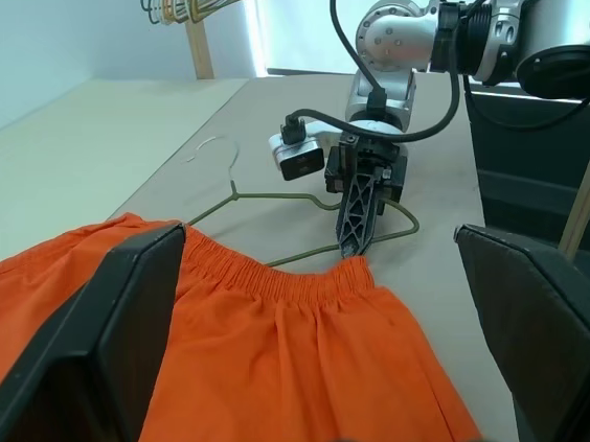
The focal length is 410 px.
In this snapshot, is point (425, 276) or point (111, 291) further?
point (425, 276)

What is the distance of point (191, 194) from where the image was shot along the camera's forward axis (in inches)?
18.88

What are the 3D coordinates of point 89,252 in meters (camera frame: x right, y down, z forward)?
(-0.186, 0.028, 0.369)

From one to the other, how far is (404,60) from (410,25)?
3.0 cm

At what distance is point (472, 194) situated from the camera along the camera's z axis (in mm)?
424

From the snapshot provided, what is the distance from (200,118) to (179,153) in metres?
0.127

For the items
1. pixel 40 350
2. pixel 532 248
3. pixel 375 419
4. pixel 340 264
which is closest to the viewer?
pixel 40 350

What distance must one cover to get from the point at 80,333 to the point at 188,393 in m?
0.232

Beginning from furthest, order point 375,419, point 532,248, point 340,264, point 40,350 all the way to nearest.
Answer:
point 340,264, point 375,419, point 532,248, point 40,350

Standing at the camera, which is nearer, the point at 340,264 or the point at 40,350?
the point at 40,350

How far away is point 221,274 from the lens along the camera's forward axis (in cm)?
34.9

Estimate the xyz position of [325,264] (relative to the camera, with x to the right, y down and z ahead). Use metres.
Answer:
(0.026, 0.038, 0.364)

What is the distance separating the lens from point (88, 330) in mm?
61

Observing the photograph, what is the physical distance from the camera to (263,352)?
28.7 centimetres

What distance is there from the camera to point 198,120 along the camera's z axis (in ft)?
2.199

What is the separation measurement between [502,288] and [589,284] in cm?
1.7

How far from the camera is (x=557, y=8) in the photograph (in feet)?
1.025

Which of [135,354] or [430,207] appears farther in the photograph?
[430,207]

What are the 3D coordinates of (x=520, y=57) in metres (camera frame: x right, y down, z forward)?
(0.181, -0.131, 0.336)

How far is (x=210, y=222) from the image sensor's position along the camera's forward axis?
0.431 meters

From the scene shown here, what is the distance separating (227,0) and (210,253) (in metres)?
0.619

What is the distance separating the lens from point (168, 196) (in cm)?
48.1

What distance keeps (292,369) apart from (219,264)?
0.122 meters
